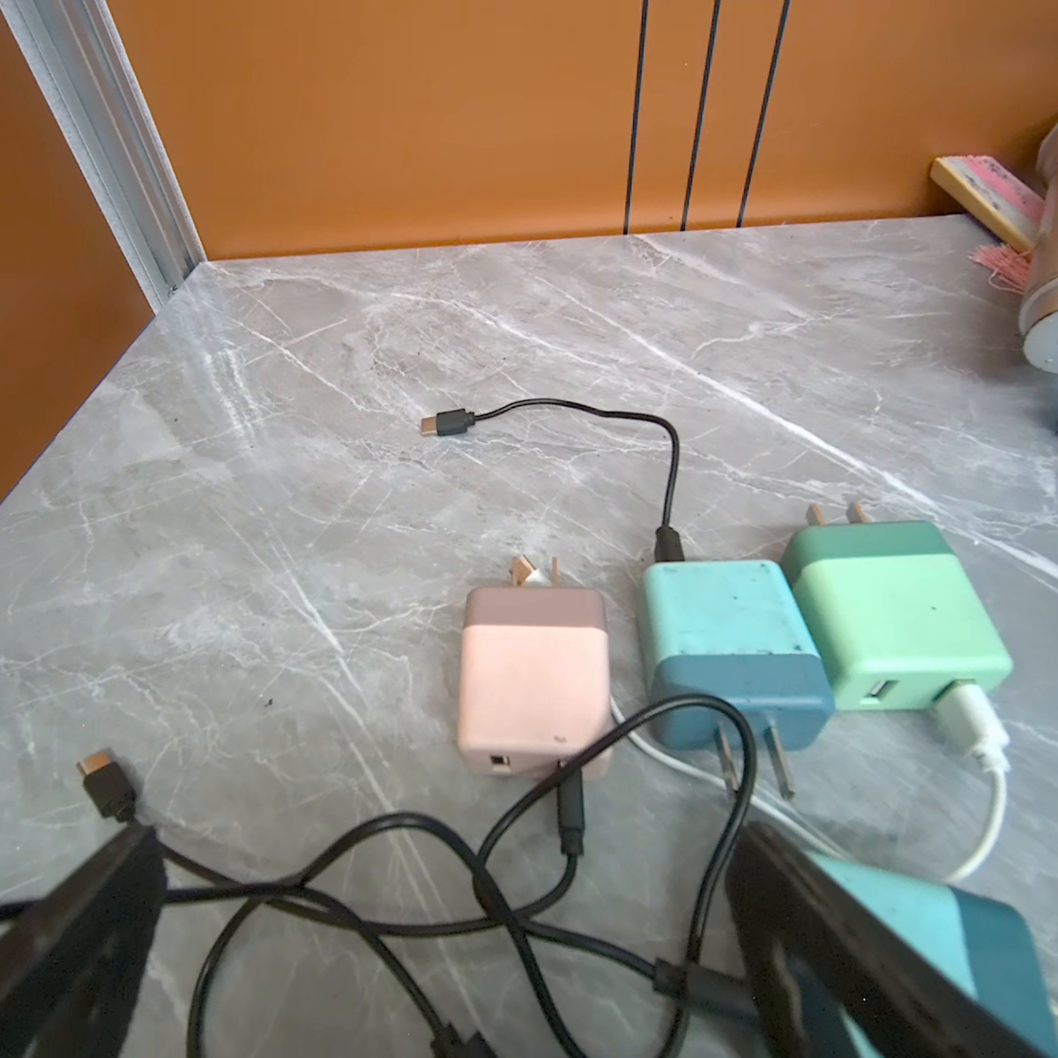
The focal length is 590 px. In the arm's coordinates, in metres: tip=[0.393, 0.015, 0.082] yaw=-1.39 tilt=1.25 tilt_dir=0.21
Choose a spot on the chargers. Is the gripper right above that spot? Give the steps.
Chargers: at (721, 640)
Spot straight below the gripper: (480, 953)
Error right in the image ≈ 0.070 m
Error up in the image ≈ 0.059 m
Image right, in the arm's axes = (cos(yaw), sin(yaw)) = (cos(-1.39), sin(-1.39)) = (0.180, -0.984)
Image up, in the arm's axes = (-sin(yaw), cos(yaw)) = (0.984, 0.180)
Move = error right × image right + error up × image up = 0.070 × (0.180, -0.984) + 0.059 × (0.984, 0.180) = (0.071, -0.058) m
New position = tip + move = (0.393, 0.015) + (0.071, -0.058) = (0.464, -0.043) m
Distance to move = √(0.071² + (-0.058)²) = 0.092 m
Lined up (within 0.02 m)? 0.092 ≥ 0.02, so no
